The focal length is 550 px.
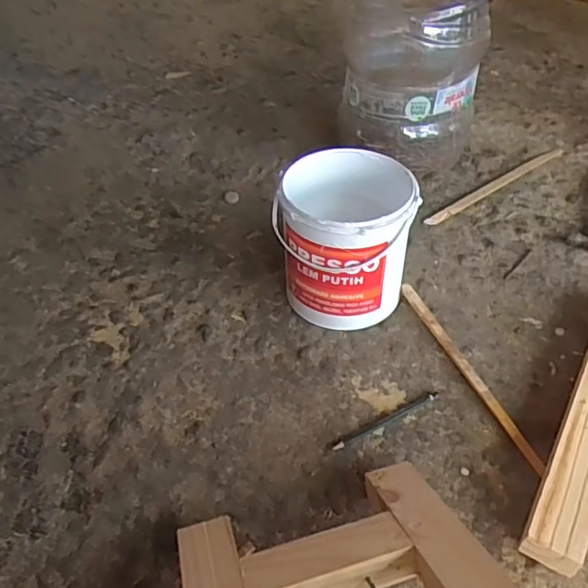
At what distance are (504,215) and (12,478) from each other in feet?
2.832

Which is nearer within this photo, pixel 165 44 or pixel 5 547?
pixel 5 547

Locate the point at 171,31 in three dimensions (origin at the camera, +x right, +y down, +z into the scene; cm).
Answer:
(-38.1, -81.6, 170.7)

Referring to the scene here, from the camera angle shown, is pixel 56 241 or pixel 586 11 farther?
pixel 586 11

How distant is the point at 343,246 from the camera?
2.256ft

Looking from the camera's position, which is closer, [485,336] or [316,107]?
[485,336]

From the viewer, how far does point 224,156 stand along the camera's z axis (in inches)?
45.04

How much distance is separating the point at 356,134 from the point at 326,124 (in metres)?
0.243

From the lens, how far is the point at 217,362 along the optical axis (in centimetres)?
75.3

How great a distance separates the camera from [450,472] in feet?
2.105

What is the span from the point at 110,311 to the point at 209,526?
1.265 ft

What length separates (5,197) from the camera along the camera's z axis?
41.69 inches

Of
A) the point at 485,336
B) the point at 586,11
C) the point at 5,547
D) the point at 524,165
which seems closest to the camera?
the point at 5,547

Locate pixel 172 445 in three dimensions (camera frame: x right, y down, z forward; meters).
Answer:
(-0.146, 0.183, 0.664)

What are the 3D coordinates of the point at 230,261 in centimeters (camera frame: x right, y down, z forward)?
(-10.6, -5.3, 91.5)

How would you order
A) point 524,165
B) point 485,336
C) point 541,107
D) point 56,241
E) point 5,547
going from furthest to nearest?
point 541,107 > point 524,165 > point 56,241 > point 485,336 > point 5,547

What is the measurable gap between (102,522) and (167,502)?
0.071 meters

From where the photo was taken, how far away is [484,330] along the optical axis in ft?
2.608

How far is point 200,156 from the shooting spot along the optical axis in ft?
3.787

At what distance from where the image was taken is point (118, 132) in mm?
1250

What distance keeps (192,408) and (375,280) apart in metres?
0.292

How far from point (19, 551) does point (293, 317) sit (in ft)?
1.464

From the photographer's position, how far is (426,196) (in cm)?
102.7
